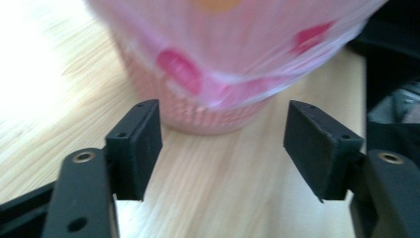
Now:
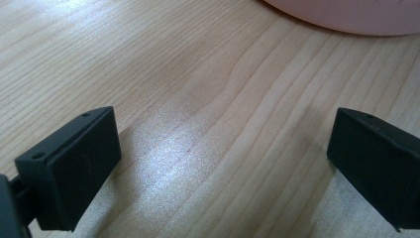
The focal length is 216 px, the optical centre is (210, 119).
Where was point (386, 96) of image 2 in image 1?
[230, 164]
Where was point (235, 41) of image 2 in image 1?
hidden
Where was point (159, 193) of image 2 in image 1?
out of view
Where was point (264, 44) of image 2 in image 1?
[167, 147]
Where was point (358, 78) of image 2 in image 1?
[216, 157]
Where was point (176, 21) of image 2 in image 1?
hidden
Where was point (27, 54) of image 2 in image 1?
[22, 184]
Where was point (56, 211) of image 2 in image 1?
on the gripper
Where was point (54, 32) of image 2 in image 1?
[38, 165]
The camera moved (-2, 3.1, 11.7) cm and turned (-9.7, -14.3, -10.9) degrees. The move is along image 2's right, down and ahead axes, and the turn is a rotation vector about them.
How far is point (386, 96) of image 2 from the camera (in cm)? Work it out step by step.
Same point in image 1: (230, 164)
Lens distortion: small
Corrected for the turn = (230, 164) rotated by (9.7, 14.3, 10.9) degrees = (280, 136)
Parallax in x = 280 − 386 = -106 px
Pixels from centre = 280 − 210 = 70 px
Depth = (focal length × move right − pixels from centre × move ahead) ÷ parallax = (216 × (-2) − 70 × 11.7) ÷ (-106) = (-432 − 819) ÷ (-106) = -1251 ÷ (-106) = 11.8 cm
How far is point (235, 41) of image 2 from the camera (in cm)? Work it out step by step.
Same point in image 1: hidden, so can't triangulate
Estimated depth ≈ 12.7 cm
